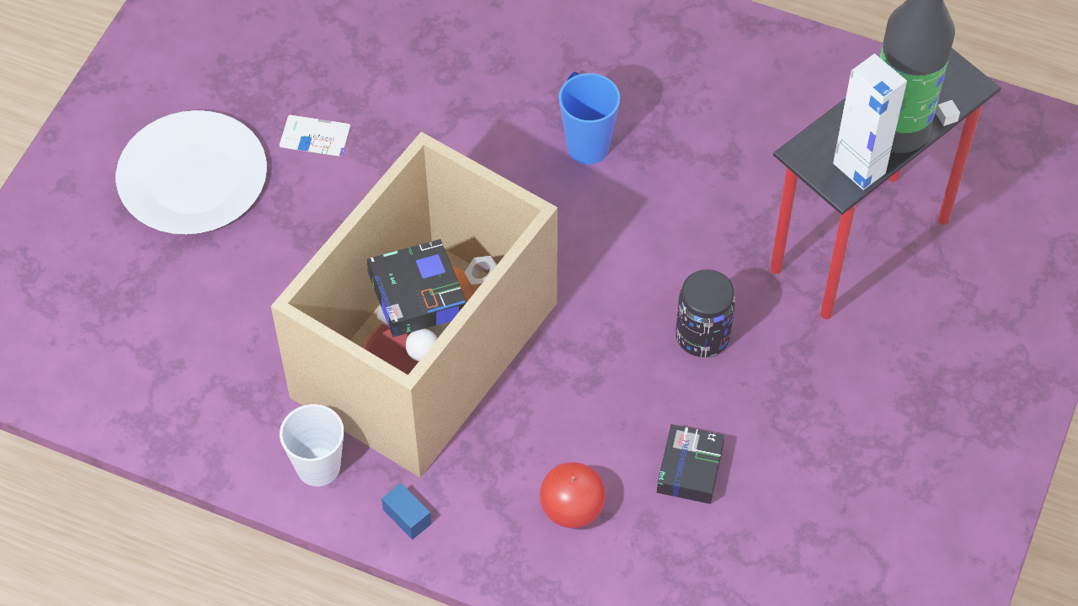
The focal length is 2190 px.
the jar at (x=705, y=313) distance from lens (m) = 2.66
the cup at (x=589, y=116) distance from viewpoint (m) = 2.91
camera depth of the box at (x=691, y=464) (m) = 2.64
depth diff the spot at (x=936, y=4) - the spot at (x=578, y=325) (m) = -0.39
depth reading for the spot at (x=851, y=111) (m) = 2.47
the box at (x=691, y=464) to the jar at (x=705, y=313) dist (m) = 0.18
